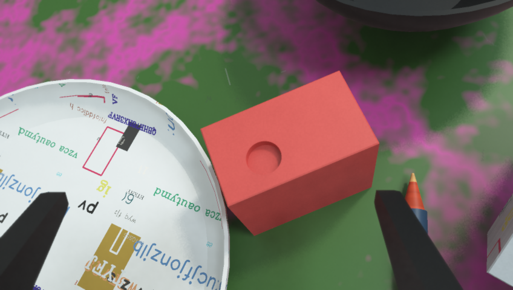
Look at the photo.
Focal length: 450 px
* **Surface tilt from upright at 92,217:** 90 deg
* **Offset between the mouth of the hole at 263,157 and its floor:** 0.4 centimetres
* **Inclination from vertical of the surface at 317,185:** 0 deg
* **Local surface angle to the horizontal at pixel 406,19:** 75 deg
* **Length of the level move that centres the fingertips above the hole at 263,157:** 2.7 centimetres
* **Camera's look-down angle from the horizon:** 65 deg
